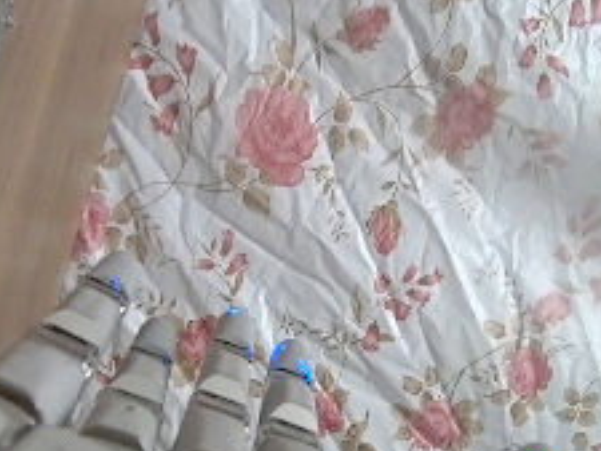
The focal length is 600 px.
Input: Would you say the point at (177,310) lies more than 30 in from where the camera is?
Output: No.
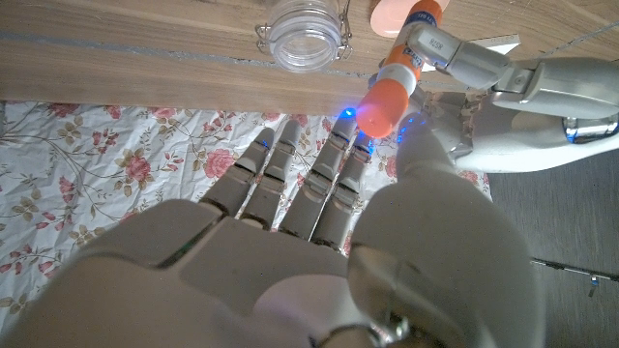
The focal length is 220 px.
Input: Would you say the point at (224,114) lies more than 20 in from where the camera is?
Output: Yes.
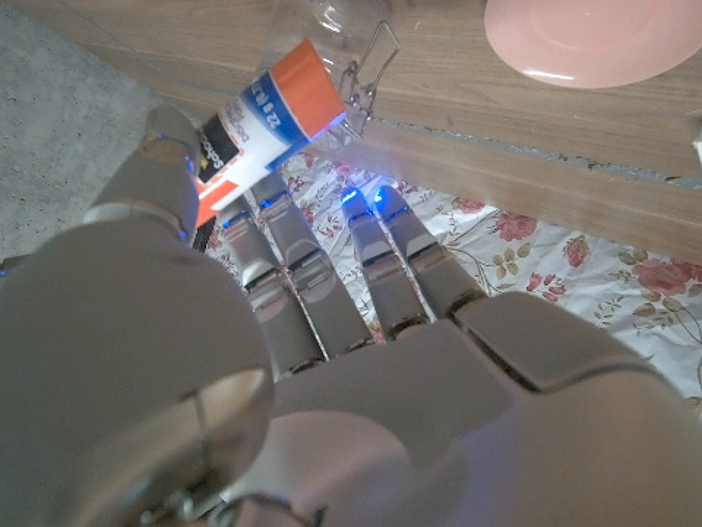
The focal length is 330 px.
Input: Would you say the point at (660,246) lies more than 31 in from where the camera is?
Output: No.
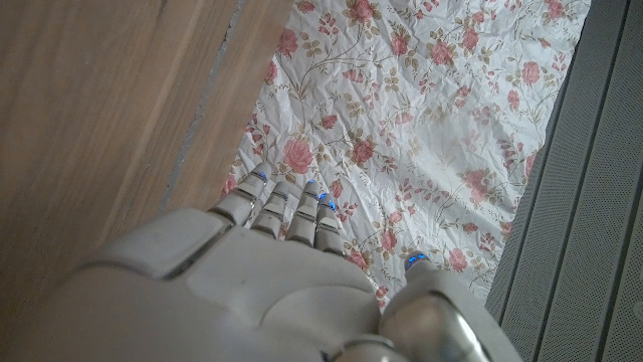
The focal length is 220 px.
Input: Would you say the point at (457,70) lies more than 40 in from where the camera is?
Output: No.
